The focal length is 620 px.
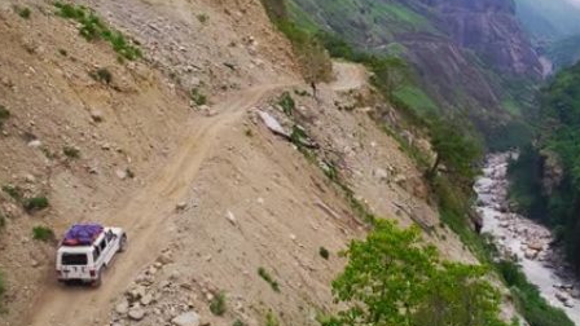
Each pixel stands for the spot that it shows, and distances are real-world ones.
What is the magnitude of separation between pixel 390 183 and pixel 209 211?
25.1m

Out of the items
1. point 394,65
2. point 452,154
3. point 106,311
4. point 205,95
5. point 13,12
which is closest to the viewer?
point 106,311

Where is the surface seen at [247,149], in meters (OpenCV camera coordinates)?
(-2.50, -0.83, 37.28)

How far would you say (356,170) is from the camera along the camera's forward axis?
4808cm

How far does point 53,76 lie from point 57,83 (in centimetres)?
49

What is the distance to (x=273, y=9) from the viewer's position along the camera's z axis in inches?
2479

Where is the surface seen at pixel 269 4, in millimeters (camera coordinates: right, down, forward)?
(-2031, -16172, 62609)

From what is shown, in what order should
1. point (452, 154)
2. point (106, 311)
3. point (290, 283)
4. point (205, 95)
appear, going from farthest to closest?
point (452, 154)
point (205, 95)
point (290, 283)
point (106, 311)

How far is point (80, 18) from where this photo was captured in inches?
1536

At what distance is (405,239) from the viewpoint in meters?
23.2

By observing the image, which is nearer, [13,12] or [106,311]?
[106,311]

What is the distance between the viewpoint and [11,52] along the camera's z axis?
3199 cm

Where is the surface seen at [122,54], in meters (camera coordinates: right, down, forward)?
(-10.49, -6.81, 39.32)

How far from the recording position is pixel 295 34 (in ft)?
196

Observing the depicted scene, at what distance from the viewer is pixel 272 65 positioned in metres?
52.7

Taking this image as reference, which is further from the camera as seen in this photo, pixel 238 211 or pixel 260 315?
pixel 238 211

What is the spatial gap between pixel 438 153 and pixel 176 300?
42216mm

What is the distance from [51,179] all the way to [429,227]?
3284cm

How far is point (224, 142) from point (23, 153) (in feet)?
37.5

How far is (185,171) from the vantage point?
3280 cm

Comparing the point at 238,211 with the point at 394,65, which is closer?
the point at 238,211

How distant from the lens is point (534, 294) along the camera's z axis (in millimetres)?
78180

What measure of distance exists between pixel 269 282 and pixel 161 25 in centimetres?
2526
